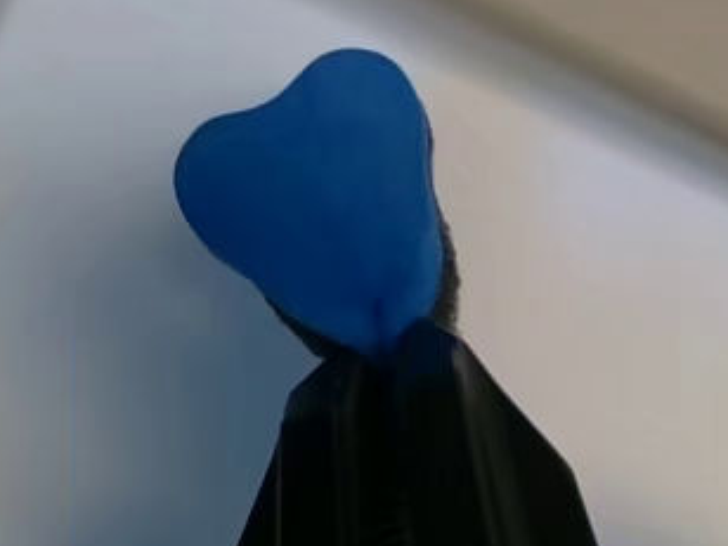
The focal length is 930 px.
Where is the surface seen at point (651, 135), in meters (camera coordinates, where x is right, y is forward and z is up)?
(0.063, 0.204, 0.030)

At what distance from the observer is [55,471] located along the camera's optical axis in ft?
0.75

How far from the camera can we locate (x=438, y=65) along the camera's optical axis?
21.4 centimetres

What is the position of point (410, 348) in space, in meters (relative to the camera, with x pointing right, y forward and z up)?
(0.006, 0.115, -0.009)

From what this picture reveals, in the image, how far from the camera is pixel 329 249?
0.413ft

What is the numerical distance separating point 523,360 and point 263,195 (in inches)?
3.69

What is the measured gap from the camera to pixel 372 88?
5.16 inches

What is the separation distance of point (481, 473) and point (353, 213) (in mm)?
46

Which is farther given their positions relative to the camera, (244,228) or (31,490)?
(31,490)

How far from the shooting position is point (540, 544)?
0.276 feet

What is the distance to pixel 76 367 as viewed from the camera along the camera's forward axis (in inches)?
9.05

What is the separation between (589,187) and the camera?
0.21 meters

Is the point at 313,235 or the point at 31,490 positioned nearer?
the point at 313,235

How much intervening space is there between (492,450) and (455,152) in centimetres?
12.5

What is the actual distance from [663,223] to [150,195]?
0.12 m

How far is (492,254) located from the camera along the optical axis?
0.684ft

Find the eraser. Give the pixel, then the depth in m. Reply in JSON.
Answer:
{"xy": [320, 190], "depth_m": 0.128}
